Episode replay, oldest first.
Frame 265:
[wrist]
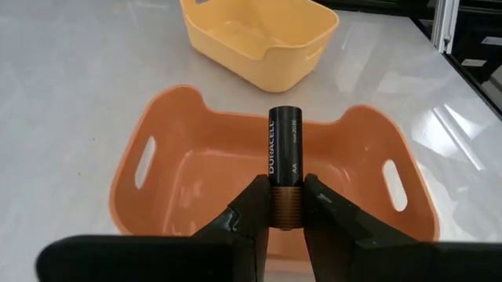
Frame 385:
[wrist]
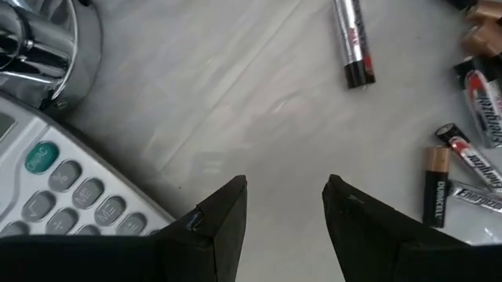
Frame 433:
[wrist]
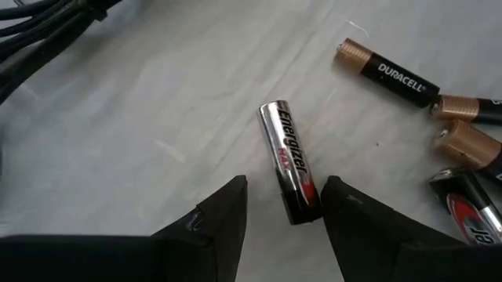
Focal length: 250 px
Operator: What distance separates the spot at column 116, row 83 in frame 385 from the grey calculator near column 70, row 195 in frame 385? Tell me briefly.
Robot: Around 7.3 centimeters.
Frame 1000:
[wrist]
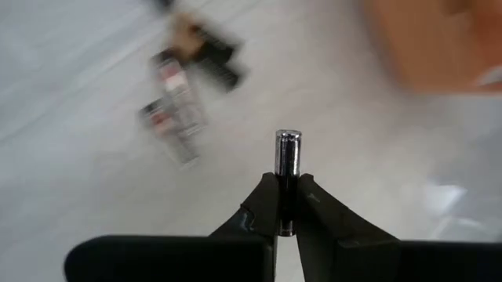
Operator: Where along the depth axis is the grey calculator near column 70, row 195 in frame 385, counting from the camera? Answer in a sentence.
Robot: The camera is 14.5 centimeters from the grey calculator near column 70, row 195 in frame 385.
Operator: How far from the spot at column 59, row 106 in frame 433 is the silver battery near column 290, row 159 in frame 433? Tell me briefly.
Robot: Approximately 12.5 centimeters.
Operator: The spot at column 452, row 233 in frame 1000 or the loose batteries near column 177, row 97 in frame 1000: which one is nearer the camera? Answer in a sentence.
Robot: I'd say the loose batteries near column 177, row 97 in frame 1000.
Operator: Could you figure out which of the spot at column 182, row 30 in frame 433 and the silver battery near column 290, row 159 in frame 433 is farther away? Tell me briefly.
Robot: the spot at column 182, row 30 in frame 433
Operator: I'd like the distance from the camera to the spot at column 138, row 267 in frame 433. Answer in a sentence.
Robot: The spot at column 138, row 267 in frame 433 sits about 3.5 centimeters away.
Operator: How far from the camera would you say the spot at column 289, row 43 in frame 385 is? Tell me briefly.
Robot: Looks like 15.5 centimeters.
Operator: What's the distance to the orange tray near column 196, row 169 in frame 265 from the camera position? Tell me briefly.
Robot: Around 19.5 centimeters.
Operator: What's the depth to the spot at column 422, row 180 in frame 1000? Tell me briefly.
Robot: 24.2 centimeters from the camera.
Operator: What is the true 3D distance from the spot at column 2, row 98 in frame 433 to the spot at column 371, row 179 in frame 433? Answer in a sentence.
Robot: They're about 18.3 centimeters apart.
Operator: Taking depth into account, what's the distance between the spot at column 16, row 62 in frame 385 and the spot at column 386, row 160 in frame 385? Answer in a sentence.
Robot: That's roughly 21.3 centimeters.
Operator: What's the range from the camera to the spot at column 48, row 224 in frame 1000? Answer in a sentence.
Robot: That's 14.9 centimeters.
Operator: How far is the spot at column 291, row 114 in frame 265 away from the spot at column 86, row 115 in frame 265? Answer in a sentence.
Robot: I get 20.1 centimeters.
